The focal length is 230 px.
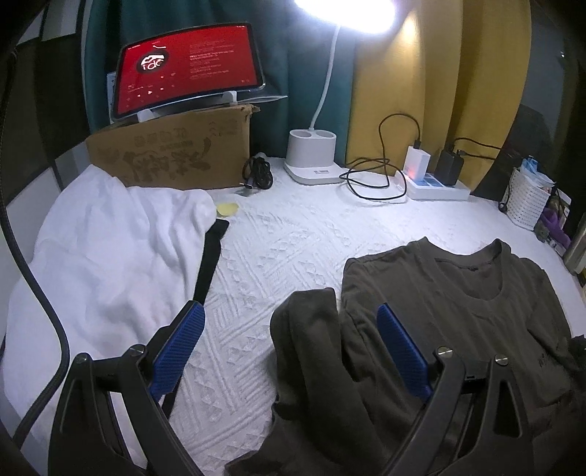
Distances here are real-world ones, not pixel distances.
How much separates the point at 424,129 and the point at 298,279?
15.06 inches

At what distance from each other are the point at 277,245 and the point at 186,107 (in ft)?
0.81

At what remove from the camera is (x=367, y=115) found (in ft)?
1.17

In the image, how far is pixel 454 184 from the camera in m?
0.37

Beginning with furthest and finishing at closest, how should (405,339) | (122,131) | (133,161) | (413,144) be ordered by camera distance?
(413,144) → (133,161) → (122,131) → (405,339)

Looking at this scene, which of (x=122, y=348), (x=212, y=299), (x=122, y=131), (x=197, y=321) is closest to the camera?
(x=197, y=321)

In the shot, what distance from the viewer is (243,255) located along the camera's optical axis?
0.801 ft

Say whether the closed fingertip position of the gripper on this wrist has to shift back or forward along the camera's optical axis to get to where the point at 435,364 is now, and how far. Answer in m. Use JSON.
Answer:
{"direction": "back", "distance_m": 0.072}

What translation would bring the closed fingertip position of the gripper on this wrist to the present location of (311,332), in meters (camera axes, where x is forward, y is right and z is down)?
(0.005, 0.013, 0.023)

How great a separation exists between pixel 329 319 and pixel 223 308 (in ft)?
0.33

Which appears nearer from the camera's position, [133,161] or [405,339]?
[405,339]

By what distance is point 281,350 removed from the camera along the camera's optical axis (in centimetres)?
14.6

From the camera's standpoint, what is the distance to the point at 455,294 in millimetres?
206

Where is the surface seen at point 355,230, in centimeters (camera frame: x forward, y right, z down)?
(28.9, 8.4, -1.5)

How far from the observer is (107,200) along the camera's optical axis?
19.8 centimetres

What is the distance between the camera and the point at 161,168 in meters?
0.29

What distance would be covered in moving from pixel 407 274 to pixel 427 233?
11.0cm

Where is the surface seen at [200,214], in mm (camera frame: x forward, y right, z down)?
(234, -101, -31)

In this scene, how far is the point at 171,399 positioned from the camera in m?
0.12

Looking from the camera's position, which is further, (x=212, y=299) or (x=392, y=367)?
(x=212, y=299)

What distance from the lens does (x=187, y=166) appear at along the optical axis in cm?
30.2

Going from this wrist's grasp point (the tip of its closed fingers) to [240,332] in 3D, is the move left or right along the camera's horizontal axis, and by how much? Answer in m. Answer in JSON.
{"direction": "left", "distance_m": 0.044}

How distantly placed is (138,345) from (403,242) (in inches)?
11.83

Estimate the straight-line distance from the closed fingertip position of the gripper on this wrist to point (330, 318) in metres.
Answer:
0.04

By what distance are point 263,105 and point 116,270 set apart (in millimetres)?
360

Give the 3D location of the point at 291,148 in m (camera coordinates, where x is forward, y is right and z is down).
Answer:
(0.380, 0.000, -0.167)

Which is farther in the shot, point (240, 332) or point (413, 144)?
point (413, 144)
